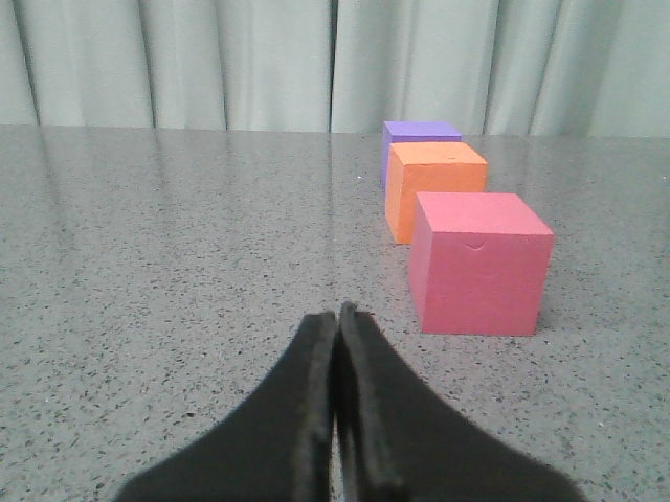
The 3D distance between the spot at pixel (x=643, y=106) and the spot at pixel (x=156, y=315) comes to 27.8 inches.
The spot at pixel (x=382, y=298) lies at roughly 12.0 inches from the camera.
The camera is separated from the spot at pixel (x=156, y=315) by 11.2 inches.
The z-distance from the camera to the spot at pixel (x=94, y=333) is 10.5 inches.
